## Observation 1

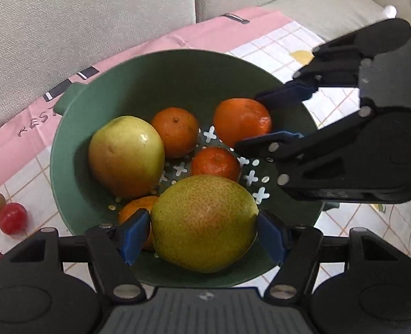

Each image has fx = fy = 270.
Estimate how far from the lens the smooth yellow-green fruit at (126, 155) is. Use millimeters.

It's roughly 187 millimeters from the lens.

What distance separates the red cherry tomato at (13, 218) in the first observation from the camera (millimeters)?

Somewhere near 185 millimeters.

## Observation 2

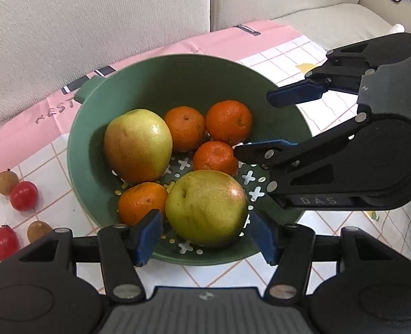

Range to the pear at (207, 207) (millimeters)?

It's about 187 millimeters away.

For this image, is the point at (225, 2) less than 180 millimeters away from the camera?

no

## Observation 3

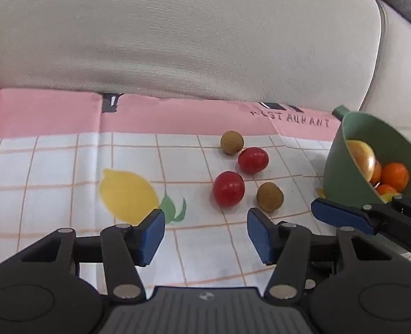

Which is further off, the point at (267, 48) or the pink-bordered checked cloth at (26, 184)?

The more distant is the point at (267, 48).

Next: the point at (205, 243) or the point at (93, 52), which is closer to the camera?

The closer one is the point at (205, 243).

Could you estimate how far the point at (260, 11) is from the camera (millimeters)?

About 349 millimeters.

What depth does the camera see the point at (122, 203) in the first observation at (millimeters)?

The point at (122, 203) in the first observation sits about 218 millimeters away.

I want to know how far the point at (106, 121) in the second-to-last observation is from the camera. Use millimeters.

Approximately 226 millimeters.

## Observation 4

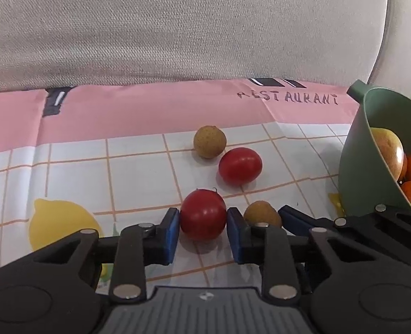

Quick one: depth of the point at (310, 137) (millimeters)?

Maybe 260 millimeters.

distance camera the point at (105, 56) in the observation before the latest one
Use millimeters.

Close to 323 millimeters.

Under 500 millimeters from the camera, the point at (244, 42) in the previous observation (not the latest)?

yes

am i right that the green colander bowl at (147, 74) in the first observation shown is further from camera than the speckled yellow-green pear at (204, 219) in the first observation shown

yes

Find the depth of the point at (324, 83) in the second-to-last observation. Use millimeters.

456 millimeters from the camera.

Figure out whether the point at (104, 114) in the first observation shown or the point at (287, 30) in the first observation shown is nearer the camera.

Going with the point at (104, 114) in the first observation shown.

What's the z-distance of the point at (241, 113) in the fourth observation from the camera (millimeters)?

Around 257 millimeters.

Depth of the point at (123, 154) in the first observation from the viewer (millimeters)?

That's 186 millimeters.

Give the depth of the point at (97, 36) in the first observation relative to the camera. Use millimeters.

Around 316 millimeters.

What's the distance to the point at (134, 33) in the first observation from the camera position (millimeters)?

Its depth is about 354 millimeters.

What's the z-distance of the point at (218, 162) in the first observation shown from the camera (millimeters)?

I'd say 215 millimeters.

